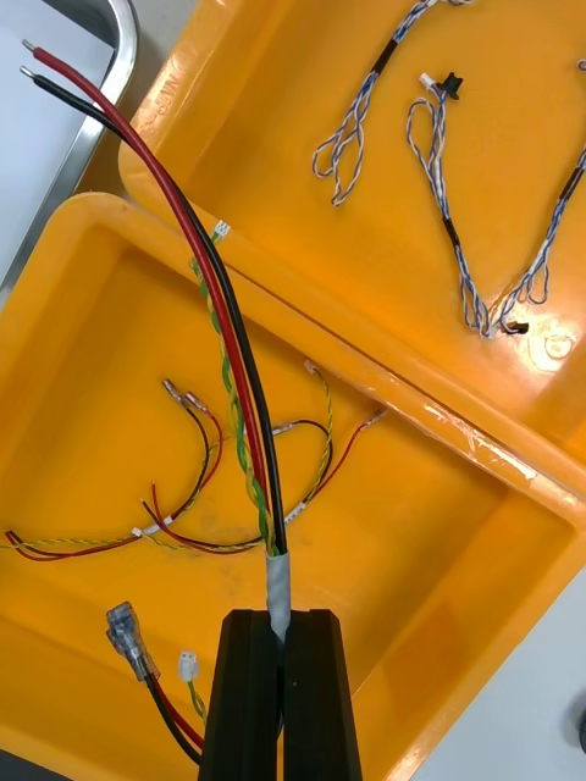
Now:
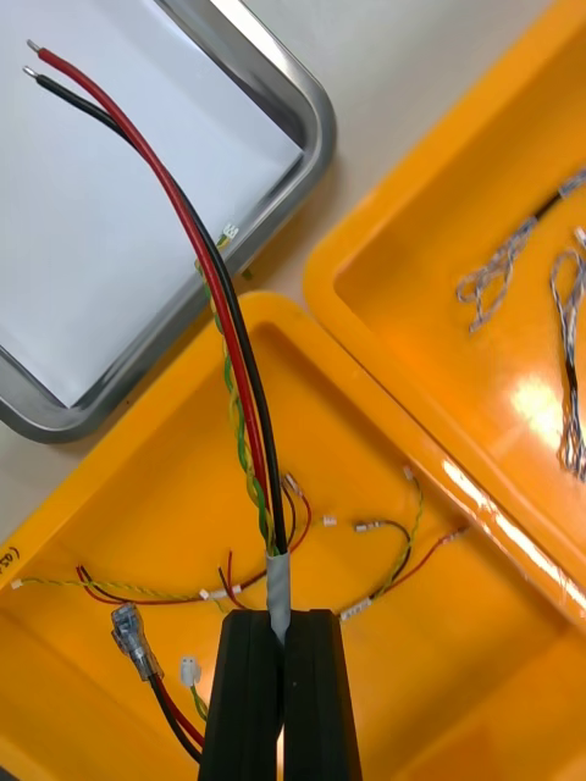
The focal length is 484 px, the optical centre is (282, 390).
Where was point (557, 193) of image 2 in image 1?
[392, 41]
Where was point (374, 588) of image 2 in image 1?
[305, 491]
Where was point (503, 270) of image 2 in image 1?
[354, 134]
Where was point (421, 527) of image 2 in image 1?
[337, 419]
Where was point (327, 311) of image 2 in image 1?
[153, 199]
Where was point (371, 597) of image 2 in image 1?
[304, 500]
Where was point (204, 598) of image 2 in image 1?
[138, 536]
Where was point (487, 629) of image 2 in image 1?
[428, 508]
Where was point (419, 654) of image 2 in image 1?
[366, 548]
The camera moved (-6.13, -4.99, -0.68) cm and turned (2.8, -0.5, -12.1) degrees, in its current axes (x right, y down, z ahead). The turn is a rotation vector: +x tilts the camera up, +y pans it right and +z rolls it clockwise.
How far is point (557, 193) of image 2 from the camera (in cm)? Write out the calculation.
Same point in image 1: (392, 41)
Lens distortion: too large to triangulate
Depth by eye ≈ 28.6 cm
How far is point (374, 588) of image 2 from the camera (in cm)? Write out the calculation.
Same point in image 1: (305, 491)
Lens distortion: small
With the camera's turn undone = (305, 491) rotated by (-2.8, 0.5, 12.1) degrees = (285, 519)
Parallax in x = 285 - 374 = -89 px
Pixels from centre = 285 - 282 = 3 px
Depth = (focal length × move right - pixels from centre × move ahead) / parallax = (484 × (-6.13) - 3 × (-0.68)) / (-89) = (-2966.92 - (-2.04)) / (-89) = -2964.88 / (-89) = 33.3 cm
